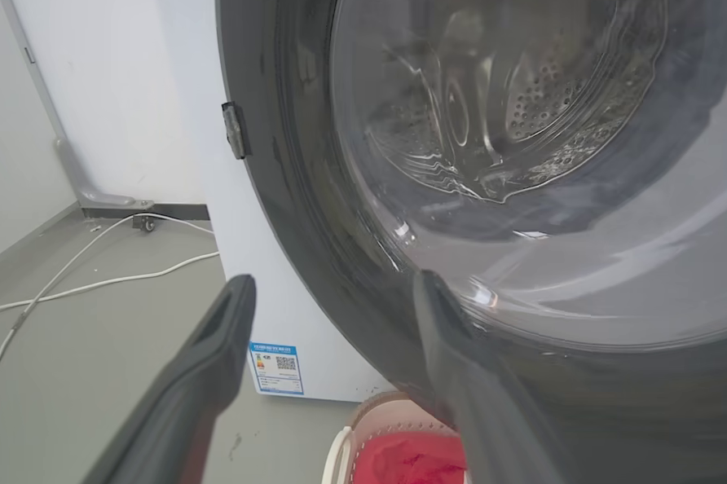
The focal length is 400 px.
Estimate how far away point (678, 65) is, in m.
0.32
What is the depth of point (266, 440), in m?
0.59
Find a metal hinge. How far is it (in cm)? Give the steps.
Position in the image: (231, 114)
Opposite edges: (227, 102), (241, 159)
Span in the image = √((241 - 227)² + (159 - 102)²) = 59 px
Real span ≈ 4.8 cm
Distance = focal length × real span / span in the image = 400 × 4.8 / 59 = 32.5 cm
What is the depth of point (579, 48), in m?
0.34
